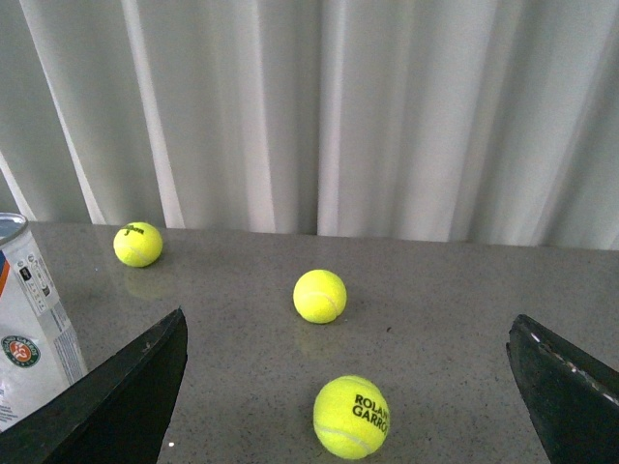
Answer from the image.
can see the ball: yes
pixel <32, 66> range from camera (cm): 58.9
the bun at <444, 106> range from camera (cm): no bun in this image
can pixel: <30, 320>
